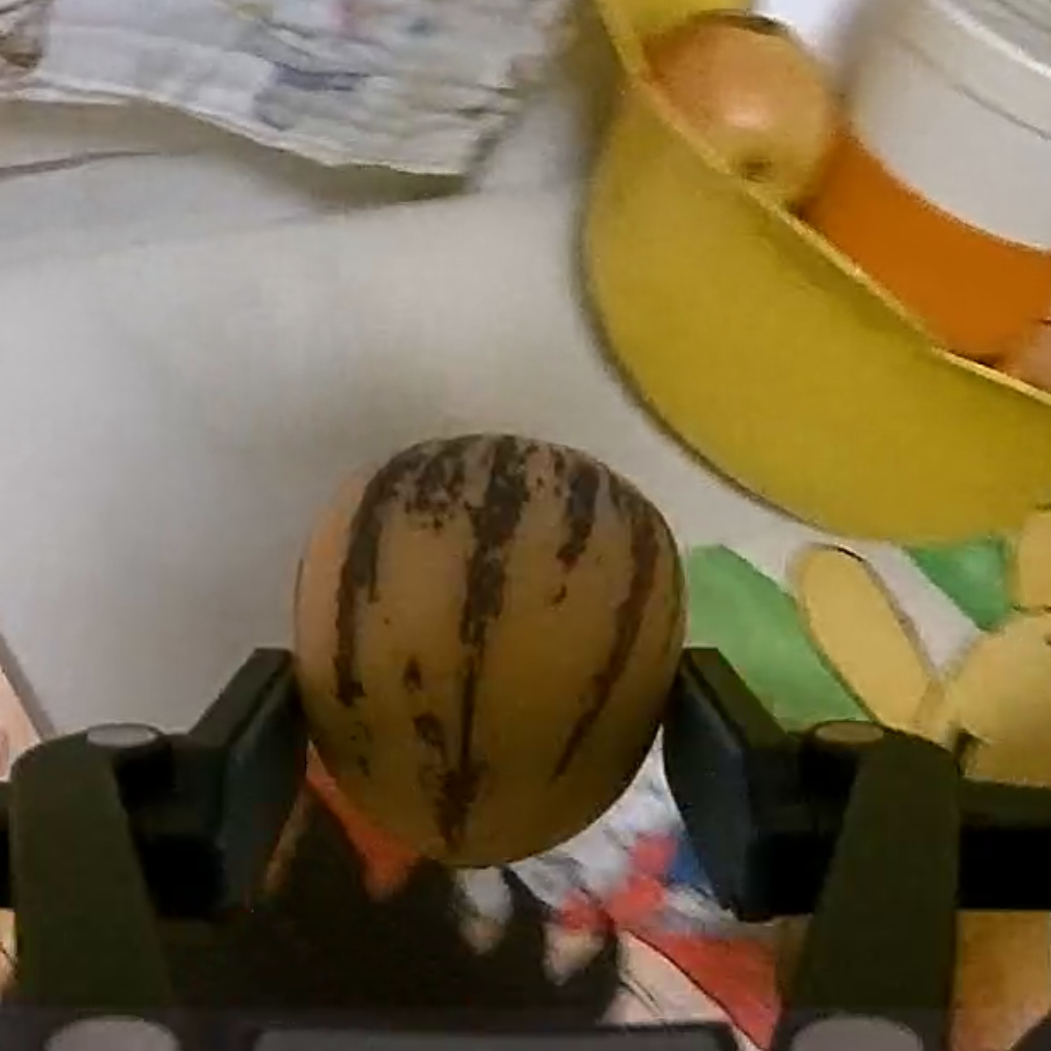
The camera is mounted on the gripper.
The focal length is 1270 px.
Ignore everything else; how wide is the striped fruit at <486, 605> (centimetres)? About 4.4 centimetres, judging by the image.
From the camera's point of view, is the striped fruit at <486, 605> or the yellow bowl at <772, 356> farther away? That's the yellow bowl.
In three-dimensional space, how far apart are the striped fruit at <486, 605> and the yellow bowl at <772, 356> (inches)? They're about 7.3 inches apart.
